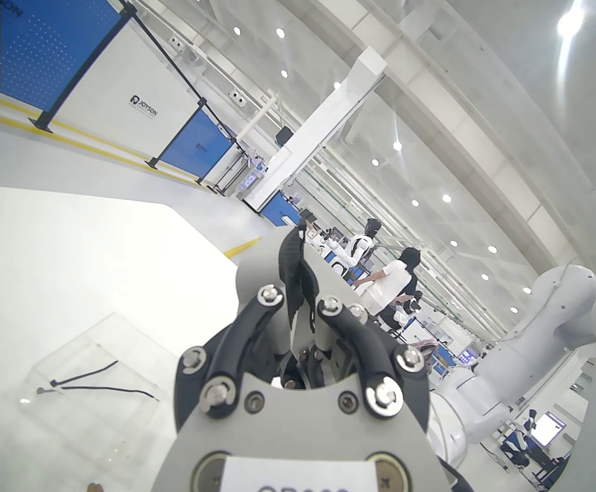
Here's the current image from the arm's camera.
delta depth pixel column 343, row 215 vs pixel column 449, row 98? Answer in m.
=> 2.76 metres
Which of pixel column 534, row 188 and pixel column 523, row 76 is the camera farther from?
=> pixel column 534, row 188
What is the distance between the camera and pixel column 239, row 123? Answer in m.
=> 5.12 metres
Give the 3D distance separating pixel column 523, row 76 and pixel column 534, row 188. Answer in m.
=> 1.99 metres
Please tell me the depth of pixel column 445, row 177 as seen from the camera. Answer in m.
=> 4.47 metres
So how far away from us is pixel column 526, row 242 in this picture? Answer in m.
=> 4.17 metres
